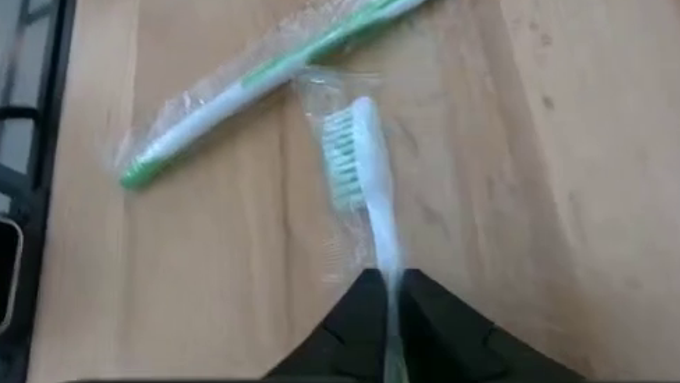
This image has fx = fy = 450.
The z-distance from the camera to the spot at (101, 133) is 18.1 centimetres.
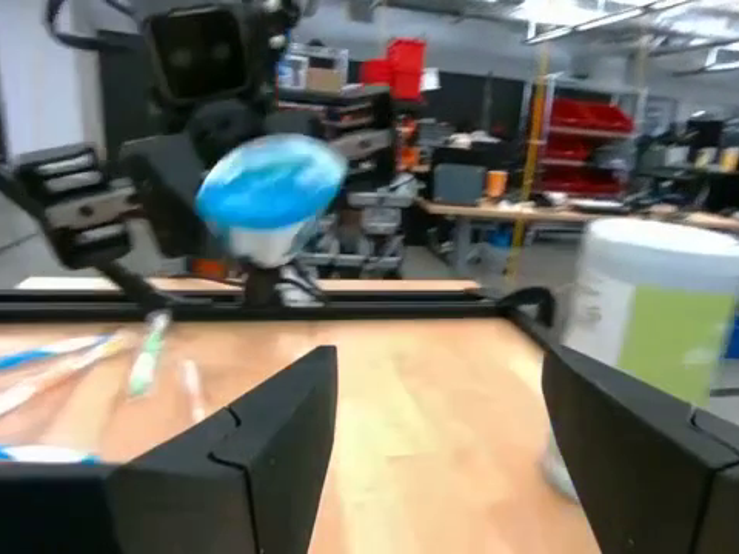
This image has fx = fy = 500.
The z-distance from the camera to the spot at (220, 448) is 6.3 centimetres.
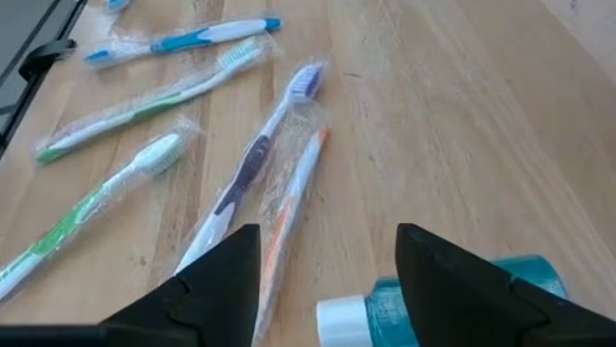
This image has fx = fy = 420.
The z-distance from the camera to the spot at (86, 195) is 27.2 centimetres.
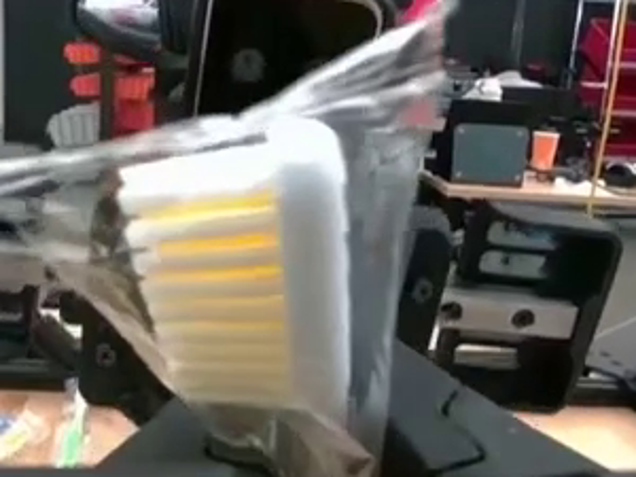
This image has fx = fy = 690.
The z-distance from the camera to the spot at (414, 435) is 6.7 centimetres.
